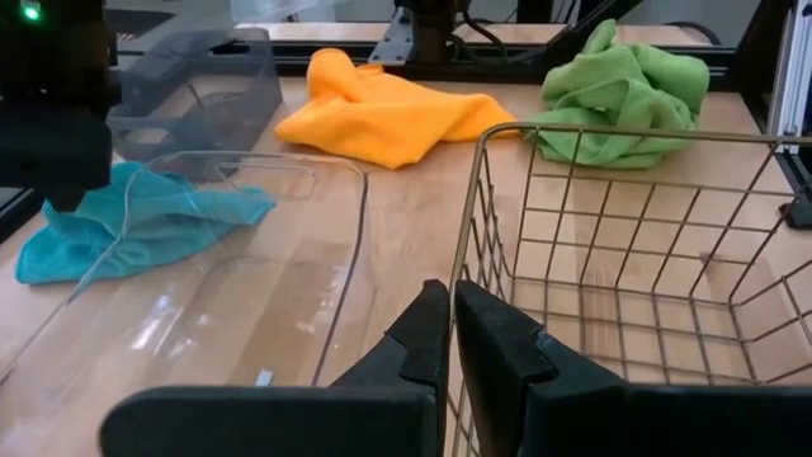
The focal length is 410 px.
Q1. The teal towel at <184, 216> — how far ahead of the fingertips along the approach axis? I need it in cm. Number only.
A1. 23.4

Q2. Measured only along the gripper's pointing direction, how far away from the fingertips is the green towel at <627, 86>? I need it in cm. Number only.
A2. 27.6

Q3. Gripper-to-green towel at <627, 86> alignment offset, please. I need it in cm.
A3. 17.6 to the right / 5.4 up

Q4. In order to align with the teal towel at <184, 216>, should the arm translate left or right?
A4. left

